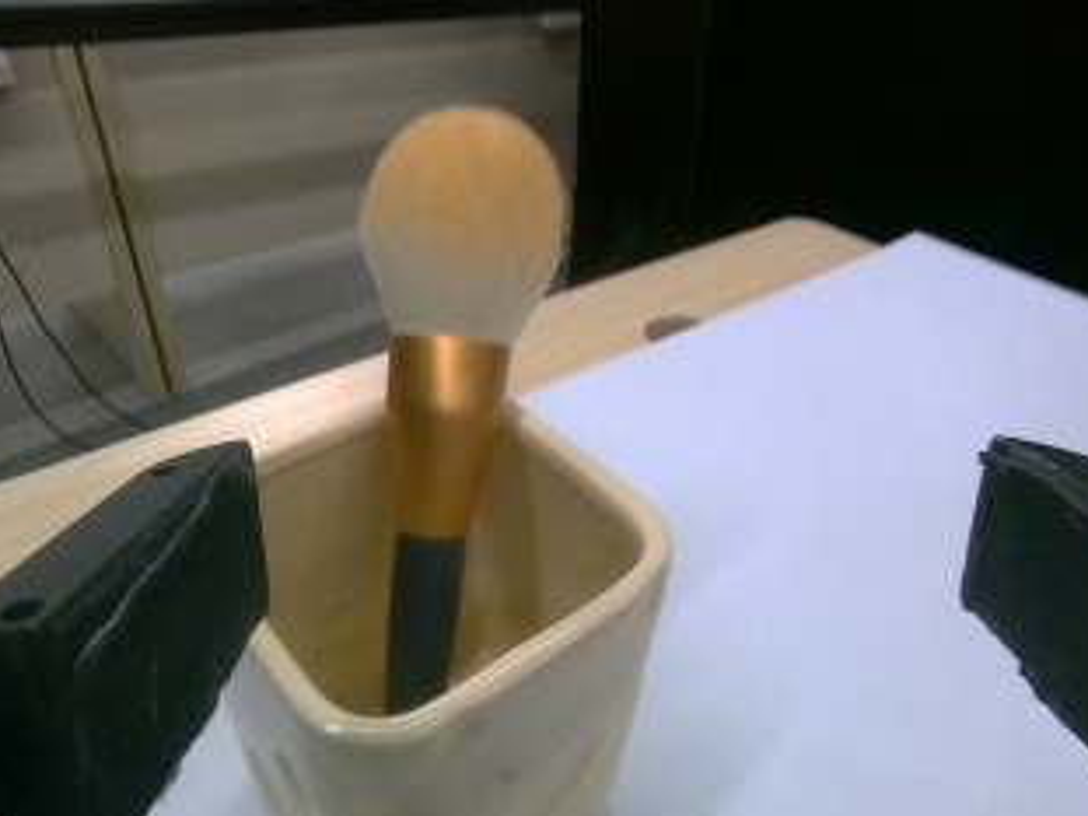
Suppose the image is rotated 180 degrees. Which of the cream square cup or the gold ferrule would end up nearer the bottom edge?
The gold ferrule
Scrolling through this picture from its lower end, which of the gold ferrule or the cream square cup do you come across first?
The cream square cup
